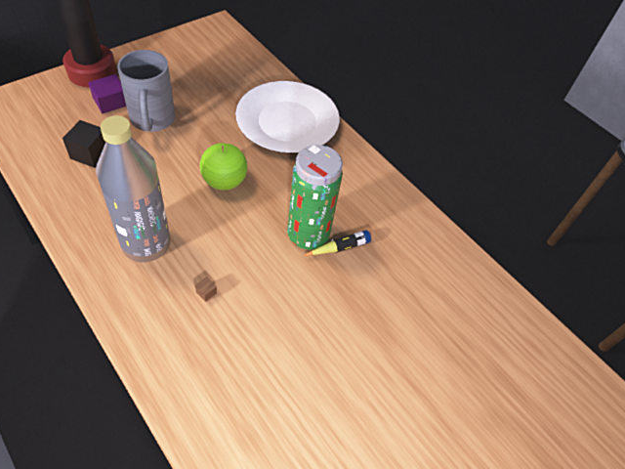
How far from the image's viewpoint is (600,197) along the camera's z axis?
200.9 cm

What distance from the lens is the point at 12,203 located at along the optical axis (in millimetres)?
1504

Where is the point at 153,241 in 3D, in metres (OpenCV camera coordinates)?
(-0.205, 0.009, 0.703)

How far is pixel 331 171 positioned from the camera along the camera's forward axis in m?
0.652

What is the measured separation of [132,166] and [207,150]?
0.635 feet

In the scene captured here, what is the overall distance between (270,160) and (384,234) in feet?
0.702

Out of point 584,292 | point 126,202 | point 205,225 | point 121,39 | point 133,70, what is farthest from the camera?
point 584,292

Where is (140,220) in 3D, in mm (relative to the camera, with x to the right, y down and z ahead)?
(-209, -17, 658)

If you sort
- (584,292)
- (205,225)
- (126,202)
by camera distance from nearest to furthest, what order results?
(126,202)
(205,225)
(584,292)

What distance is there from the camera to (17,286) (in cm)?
157.7

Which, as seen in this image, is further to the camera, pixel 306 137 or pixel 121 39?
pixel 121 39

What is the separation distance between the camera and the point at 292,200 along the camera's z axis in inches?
27.72

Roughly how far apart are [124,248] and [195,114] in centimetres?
29.3

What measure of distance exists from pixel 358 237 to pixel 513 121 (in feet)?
5.522

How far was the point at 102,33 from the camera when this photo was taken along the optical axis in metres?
1.321

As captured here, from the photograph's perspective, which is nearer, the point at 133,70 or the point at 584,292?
the point at 133,70

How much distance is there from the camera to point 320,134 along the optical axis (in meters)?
0.888

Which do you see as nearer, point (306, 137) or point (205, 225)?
point (205, 225)

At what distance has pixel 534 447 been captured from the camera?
0.638 meters

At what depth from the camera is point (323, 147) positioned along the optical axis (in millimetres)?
675

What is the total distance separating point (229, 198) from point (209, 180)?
44 mm

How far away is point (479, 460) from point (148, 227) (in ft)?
1.560

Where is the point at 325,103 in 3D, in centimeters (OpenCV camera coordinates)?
(2.2, -22.3, 92.9)
